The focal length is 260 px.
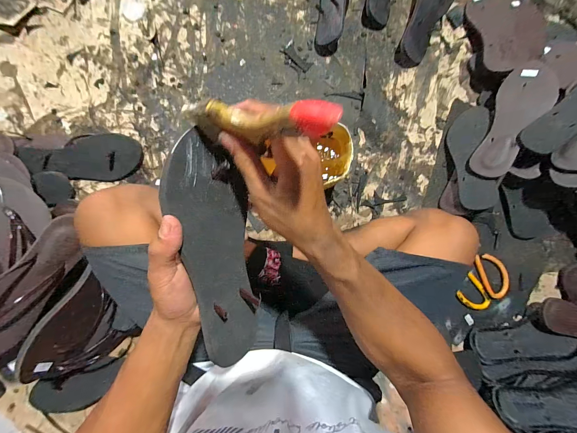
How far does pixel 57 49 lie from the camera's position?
579 millimetres

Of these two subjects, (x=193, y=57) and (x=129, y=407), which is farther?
(x=193, y=57)

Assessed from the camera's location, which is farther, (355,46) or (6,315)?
(355,46)

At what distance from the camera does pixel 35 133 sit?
0.57m

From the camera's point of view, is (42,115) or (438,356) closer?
(438,356)

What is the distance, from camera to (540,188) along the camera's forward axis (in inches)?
21.09

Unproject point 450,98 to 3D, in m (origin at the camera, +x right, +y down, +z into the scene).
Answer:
(0.377, -0.275, 0.614)

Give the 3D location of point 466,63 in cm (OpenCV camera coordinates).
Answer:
(41.4, -35.6, 61.3)

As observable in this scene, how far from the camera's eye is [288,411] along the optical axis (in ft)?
0.84

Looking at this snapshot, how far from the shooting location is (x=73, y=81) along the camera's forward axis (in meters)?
0.58

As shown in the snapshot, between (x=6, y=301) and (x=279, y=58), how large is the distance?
25.95 inches

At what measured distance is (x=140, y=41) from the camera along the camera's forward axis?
578 mm

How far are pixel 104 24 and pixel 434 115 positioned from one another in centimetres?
77.4

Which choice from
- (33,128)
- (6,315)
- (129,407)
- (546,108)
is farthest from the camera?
(33,128)

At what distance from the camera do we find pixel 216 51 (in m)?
0.60

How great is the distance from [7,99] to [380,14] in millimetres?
840

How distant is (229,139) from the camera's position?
0.24m

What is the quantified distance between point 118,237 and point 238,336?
23.0 centimetres

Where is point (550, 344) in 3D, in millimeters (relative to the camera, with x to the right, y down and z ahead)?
(529, 258, 531)

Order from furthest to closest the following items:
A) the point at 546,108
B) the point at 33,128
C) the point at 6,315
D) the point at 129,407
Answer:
the point at 33,128, the point at 546,108, the point at 6,315, the point at 129,407

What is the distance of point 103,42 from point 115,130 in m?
0.20

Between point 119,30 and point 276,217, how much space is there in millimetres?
638

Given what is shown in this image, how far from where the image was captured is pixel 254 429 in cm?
24.0
